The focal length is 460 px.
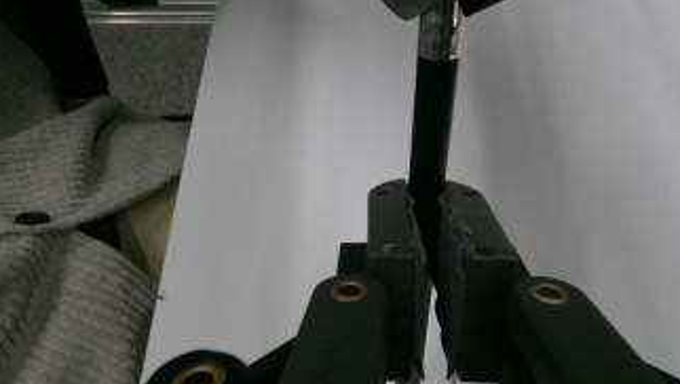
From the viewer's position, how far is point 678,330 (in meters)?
0.166

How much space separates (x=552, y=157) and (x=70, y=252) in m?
0.256

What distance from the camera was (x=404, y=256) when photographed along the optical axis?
75 mm

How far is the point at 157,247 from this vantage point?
0.282 meters

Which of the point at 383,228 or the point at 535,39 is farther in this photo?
the point at 535,39

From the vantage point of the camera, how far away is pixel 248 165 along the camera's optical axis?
0.692 feet

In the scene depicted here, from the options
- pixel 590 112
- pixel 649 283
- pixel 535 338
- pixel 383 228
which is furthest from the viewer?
pixel 590 112

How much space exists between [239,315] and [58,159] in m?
0.173

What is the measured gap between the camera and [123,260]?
0.886ft

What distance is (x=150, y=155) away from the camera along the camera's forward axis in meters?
0.302

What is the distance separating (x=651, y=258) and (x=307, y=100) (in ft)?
0.553

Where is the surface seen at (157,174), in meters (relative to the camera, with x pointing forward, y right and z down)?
(0.292, -0.112, -0.011)

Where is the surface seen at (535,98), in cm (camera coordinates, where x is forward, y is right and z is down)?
(22.3, 9.8, -4.7)

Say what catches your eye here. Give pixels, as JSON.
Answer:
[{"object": "small brush", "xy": [431, 131]}]

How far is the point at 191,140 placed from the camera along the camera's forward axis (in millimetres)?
218

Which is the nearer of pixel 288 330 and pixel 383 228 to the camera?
pixel 383 228

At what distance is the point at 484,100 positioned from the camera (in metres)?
0.223

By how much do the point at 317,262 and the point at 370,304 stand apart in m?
0.122
